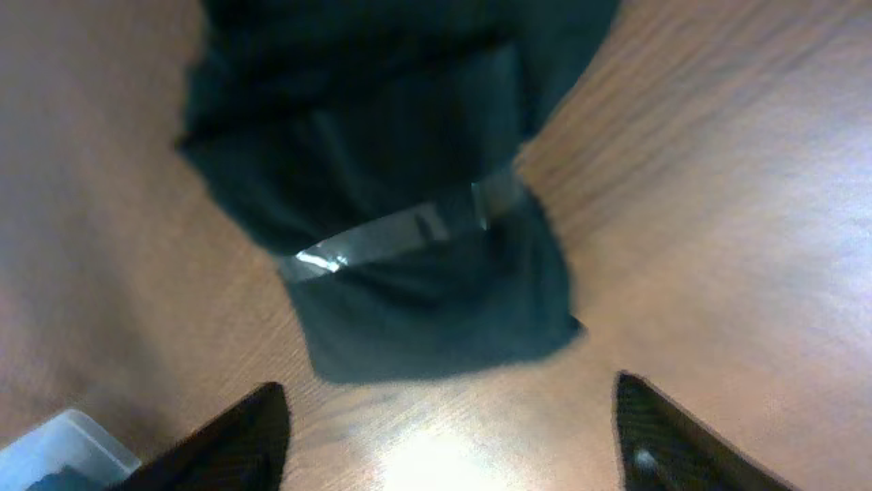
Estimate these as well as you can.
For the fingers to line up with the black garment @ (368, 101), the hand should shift 2cm to the left.
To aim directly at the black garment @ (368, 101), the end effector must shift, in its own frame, up.
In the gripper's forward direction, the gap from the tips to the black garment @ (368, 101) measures 9cm.
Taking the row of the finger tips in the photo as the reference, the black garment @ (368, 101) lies above it.
